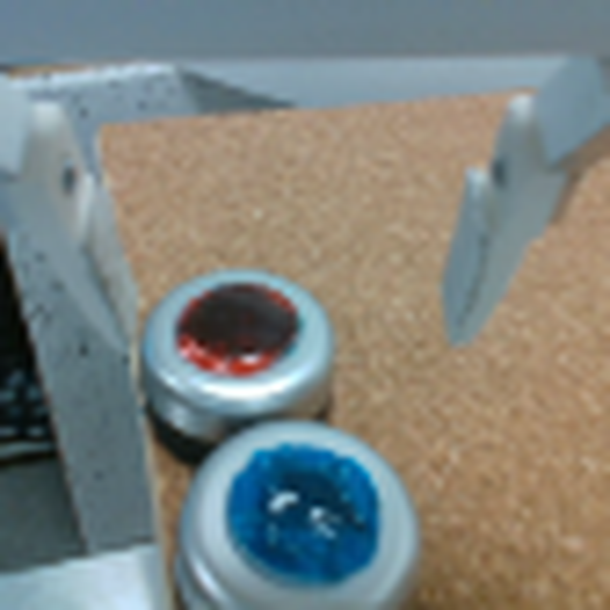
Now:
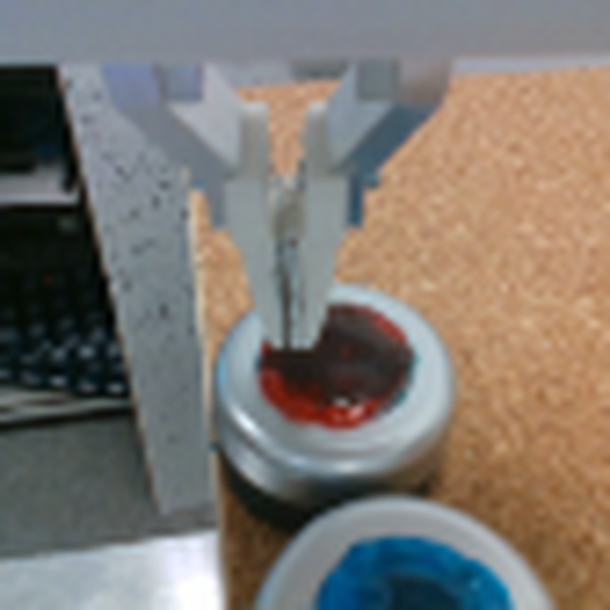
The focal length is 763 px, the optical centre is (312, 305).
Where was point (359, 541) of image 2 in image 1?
[260, 450]
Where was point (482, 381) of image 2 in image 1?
[362, 347]
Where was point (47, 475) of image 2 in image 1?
out of view
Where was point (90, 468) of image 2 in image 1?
[14, 513]
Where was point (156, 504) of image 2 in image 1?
[84, 544]
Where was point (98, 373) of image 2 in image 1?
[17, 417]
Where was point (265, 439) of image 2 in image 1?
[185, 390]
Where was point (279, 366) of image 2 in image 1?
[193, 333]
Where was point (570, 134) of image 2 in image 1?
[429, 151]
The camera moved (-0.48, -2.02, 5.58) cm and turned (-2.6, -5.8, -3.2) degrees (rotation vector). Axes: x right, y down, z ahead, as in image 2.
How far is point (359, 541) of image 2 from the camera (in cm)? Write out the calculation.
Same point in image 1: (260, 450)
Lens distortion: small
Corrected for the turn = (260, 450) rotated by (2.6, 5.8, 3.2) degrees = (330, 413)
Disparity in y = 413 − 541 = -128 px
Pixels from centre = 413 − 305 = 108 px
Depth = (focal length × move down − pixels from centre × move ahead) ÷ disparity = (763 × (-2.02) − 108 × 5.58) ÷ (-128) = (-1541.26 − 602.64) ÷ (-128) = -2143.9 ÷ (-128) = 16.7 cm
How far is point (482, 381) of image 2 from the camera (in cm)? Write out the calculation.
Same point in image 1: (362, 347)
Lens distortion: small
Corrected for the turn = (362, 347) rotated by (2.6, 5.8, 3.2) degrees = (439, 318)
Disparity in y = 318 − 381 = -63 px
Pixels from centre = 318 − 305 = 13 px
Depth = (focal length × move down − pixels from centre × move ahead) ÷ disparity = (763 × (-2.02) − 13 × 5.58) ÷ (-63) = (-1541.26 − 72.54) ÷ (-63) = -1613.8 ÷ (-63) = 25.6 cm
